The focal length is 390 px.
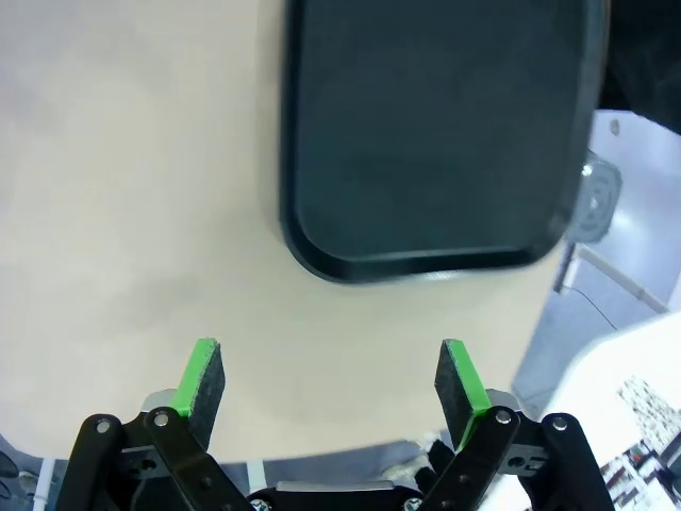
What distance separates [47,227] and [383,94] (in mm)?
246

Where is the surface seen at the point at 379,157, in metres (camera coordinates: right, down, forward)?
(0.025, -0.072, 0.252)

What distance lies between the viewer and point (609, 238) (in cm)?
148.2

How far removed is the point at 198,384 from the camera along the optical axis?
0.11 metres

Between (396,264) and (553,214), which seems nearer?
(396,264)

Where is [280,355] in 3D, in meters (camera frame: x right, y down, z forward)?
(-0.051, 0.075, 0.310)

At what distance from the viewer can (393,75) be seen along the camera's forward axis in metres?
0.23

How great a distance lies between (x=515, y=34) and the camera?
23.2cm

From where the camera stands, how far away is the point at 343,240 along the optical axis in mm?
273

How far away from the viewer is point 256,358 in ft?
1.00

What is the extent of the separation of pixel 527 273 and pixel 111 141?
0.36 metres

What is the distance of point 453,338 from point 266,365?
178 mm

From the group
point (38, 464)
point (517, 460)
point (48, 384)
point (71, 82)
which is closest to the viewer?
point (517, 460)

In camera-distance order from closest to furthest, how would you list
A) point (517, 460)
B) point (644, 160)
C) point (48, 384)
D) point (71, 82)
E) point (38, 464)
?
1. point (517, 460)
2. point (71, 82)
3. point (48, 384)
4. point (38, 464)
5. point (644, 160)

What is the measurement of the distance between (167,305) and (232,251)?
0.213ft

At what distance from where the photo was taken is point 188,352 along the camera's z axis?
0.29m

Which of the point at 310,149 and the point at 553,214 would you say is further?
the point at 553,214

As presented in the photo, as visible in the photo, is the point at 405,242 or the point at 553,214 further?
the point at 553,214

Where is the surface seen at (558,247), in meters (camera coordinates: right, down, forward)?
(0.214, -0.017, 0.339)

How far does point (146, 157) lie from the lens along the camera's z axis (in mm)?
212

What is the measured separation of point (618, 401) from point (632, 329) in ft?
0.62

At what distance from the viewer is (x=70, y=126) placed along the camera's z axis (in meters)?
0.19

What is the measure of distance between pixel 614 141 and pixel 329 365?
5.107ft
